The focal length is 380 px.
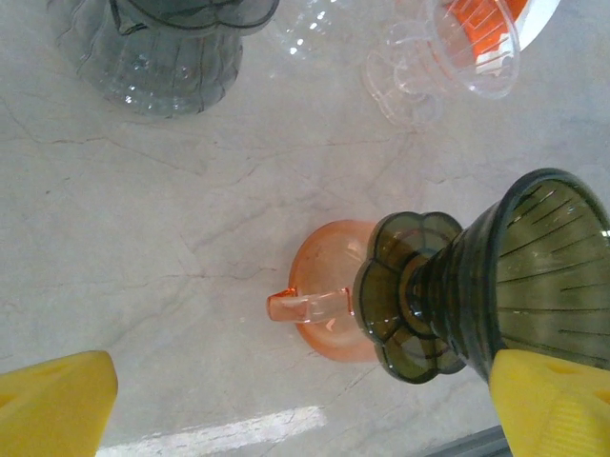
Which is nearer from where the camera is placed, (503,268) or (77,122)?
(503,268)

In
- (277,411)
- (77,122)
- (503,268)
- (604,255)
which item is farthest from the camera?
(277,411)

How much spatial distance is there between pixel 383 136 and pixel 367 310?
19.5 centimetres

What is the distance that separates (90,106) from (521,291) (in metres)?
0.26

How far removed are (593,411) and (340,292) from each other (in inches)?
5.72

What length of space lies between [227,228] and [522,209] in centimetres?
17.2

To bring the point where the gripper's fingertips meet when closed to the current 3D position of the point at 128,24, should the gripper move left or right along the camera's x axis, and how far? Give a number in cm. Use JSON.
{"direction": "left", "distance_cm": 7.2}

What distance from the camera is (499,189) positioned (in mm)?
406

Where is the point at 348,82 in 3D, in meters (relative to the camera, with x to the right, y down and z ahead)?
(0.042, -0.127, 0.320)

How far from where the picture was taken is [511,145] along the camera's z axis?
16.80 inches

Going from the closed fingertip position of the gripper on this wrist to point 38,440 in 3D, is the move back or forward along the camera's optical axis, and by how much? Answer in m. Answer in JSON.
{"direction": "back", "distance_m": 0.025}

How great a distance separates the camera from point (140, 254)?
8.83 inches

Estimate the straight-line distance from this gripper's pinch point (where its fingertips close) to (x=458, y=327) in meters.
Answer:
0.08

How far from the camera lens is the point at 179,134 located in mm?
245

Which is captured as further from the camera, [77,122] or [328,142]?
[328,142]

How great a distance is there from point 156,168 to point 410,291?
170mm

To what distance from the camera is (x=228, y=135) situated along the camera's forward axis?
0.26m

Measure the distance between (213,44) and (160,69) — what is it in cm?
3.1

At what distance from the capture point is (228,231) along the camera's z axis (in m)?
0.25

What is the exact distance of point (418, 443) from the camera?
30.7 cm

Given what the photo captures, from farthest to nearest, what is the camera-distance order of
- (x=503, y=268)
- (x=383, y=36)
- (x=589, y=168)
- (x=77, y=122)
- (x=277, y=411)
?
(x=589, y=168) → (x=383, y=36) → (x=277, y=411) → (x=77, y=122) → (x=503, y=268)

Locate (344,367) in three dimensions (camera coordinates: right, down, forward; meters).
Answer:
(0.034, 0.105, 0.283)

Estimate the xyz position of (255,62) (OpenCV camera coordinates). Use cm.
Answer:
(-3.3, -12.6, 27.9)

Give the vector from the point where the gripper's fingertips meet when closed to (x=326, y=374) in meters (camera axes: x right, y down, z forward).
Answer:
(0.019, 0.072, 0.182)

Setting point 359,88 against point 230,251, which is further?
point 359,88

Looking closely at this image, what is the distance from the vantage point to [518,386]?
82 millimetres

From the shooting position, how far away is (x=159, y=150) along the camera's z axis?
23.8 cm
